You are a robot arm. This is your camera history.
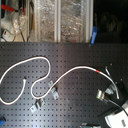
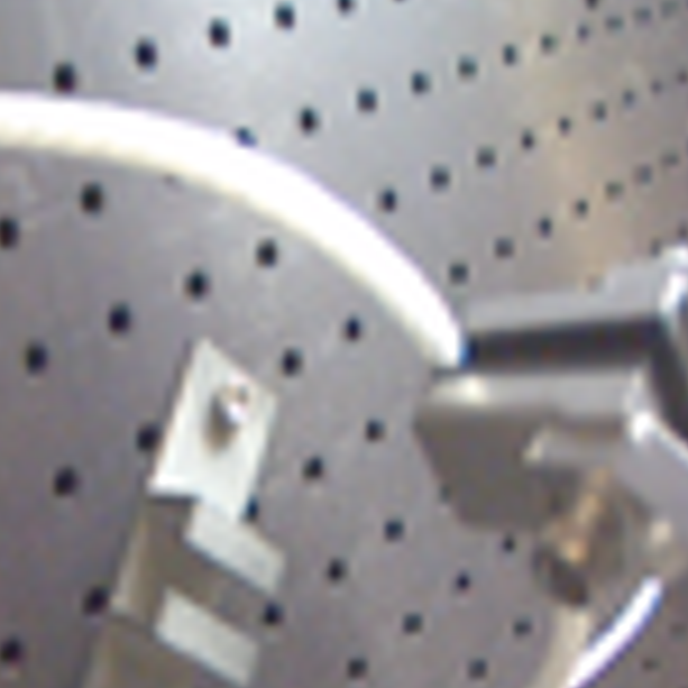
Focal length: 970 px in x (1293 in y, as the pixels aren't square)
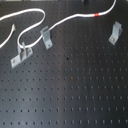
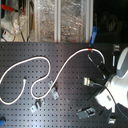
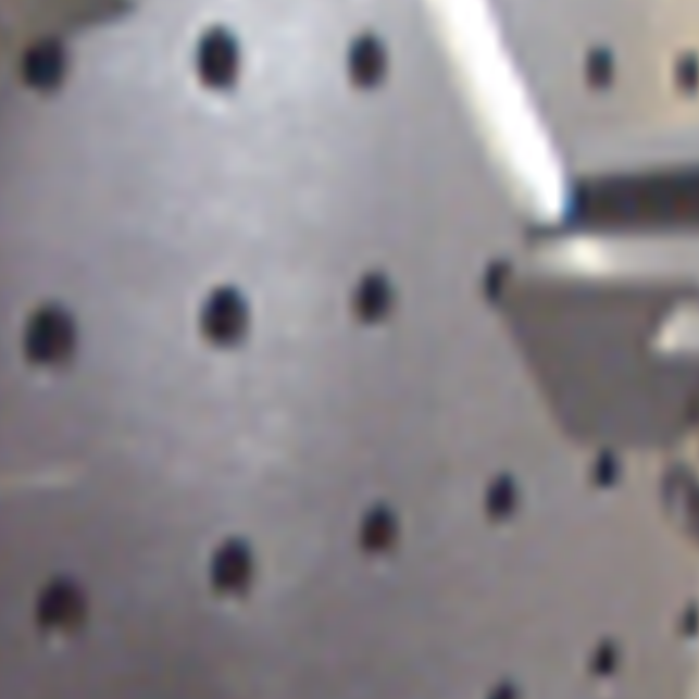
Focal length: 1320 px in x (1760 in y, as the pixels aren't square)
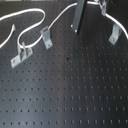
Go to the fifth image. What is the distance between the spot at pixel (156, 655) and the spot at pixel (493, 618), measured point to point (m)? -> I get 0.060 m.
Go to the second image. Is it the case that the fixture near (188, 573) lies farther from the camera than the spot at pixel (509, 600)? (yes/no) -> no
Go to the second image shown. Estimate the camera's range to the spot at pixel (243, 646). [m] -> It's 0.230 m away.
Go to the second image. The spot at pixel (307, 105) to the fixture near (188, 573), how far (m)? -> That's roughly 0.114 m.
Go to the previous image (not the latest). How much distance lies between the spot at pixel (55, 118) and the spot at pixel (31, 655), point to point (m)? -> roughly 0.048 m
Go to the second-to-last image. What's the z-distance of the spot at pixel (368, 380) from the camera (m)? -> About 0.182 m from the camera.
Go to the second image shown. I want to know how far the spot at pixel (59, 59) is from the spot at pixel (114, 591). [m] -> approx 0.104 m
